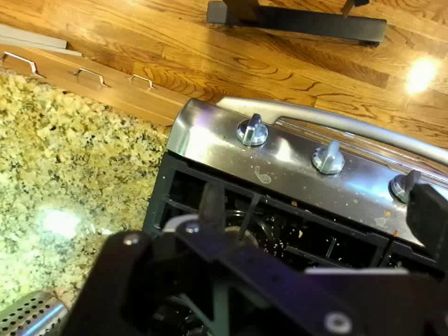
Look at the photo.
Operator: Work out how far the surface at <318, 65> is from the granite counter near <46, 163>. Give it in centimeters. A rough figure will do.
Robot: 112
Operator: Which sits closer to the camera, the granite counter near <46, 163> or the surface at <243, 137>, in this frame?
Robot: surface at <243, 137>
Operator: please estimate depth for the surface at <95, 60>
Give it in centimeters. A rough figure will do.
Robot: 155
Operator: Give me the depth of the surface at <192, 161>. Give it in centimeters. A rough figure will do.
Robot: 55
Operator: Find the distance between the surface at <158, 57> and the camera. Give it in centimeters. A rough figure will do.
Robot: 150
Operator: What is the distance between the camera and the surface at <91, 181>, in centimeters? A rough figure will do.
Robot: 61
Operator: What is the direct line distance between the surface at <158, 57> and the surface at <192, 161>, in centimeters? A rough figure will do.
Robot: 108
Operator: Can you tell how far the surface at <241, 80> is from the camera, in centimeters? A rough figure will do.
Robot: 147
